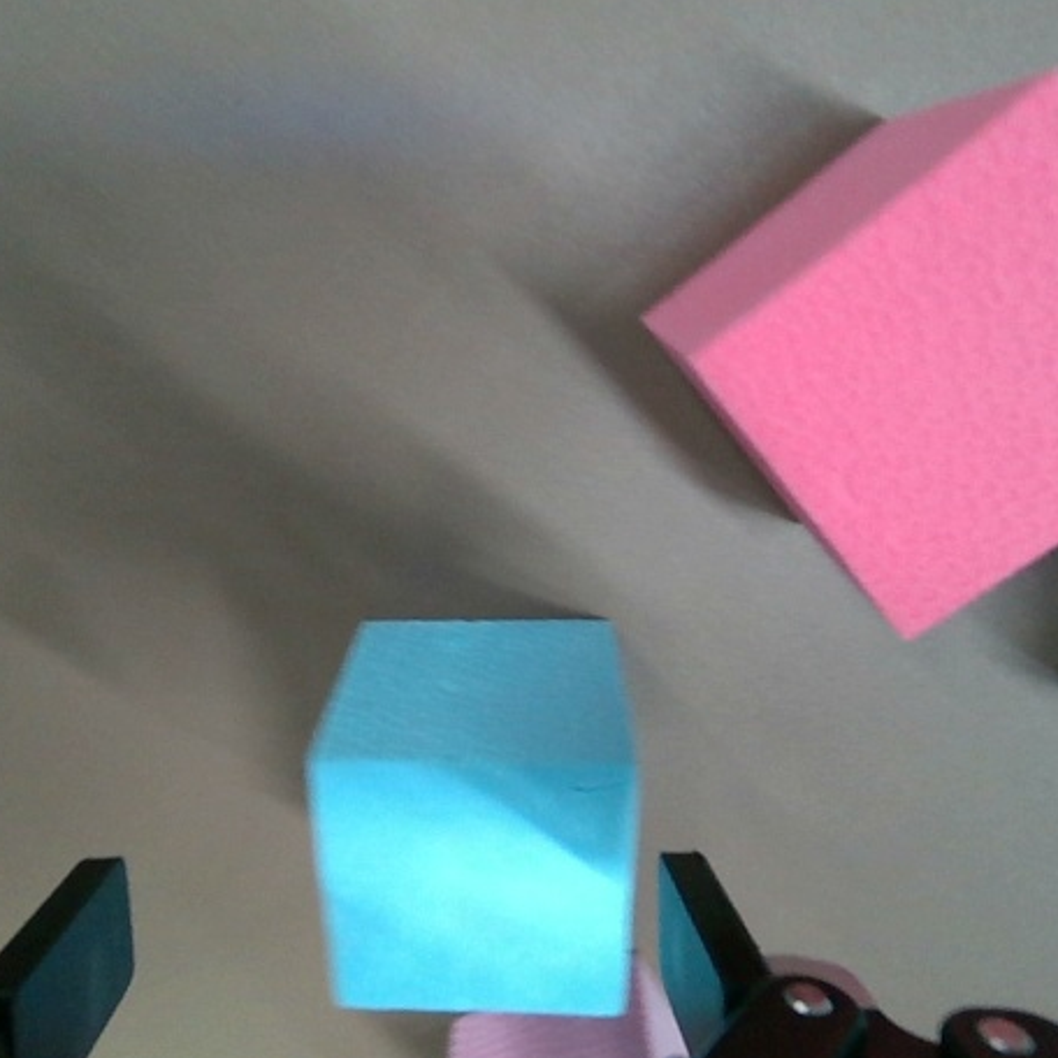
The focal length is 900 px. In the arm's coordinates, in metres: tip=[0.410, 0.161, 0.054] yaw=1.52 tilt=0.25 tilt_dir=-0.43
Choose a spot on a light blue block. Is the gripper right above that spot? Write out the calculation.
Light blue block: pixel (474, 755)
Where the gripper would land: (398, 857)
Gap right in the picture: about 0.014 m
Gap up in the picture: about 0.020 m
Picture right, in the arm's axes = (cos(yaw), sin(yaw)) = (cos(1.52), sin(1.52)) = (0.051, 0.999)
Picture up, in the arm's axes = (-sin(yaw), cos(yaw)) = (-0.999, 0.051)
Move = gap right * picture right + gap up * picture up = 0.014 * (0.051, 0.999) + 0.020 * (-0.999, 0.051) = (-0.019, 0.015) m
Goal = tip + move = (0.410, 0.161) + (-0.019, 0.015) = (0.391, 0.176) m
Length of the move = sqrt((-0.019)^2 + 0.015^2) = 0.024 m
Lined up (within 0.02 m)? 0.024 >= 0.02, so no
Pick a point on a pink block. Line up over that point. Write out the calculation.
Pink block: pixel (943, 344)
Where the gripper would land: (398, 857)
Gap right in the picture: about 0.081 m
Gap up in the picture: about 0.093 m
Picture right, in the arm's axes = (cos(yaw), sin(yaw)) = (cos(1.52), sin(1.52)) = (0.051, 0.999)
Picture up, in the arm's axes = (-sin(yaw), cos(yaw)) = (-0.999, 0.051)
Move = gap right * picture right + gap up * picture up = 0.081 * (0.051, 0.999) + 0.093 * (-0.999, 0.051) = (-0.089, 0.086) m
Goal = tip + move = (0.410, 0.161) + (-0.089, 0.086) = (0.321, 0.247) m
Length of the move = sqrt((-0.089)^2 + 0.086^2) = 0.124 m
Lined up already (within 0.02 m)? 0.124 >= 0.02, so no
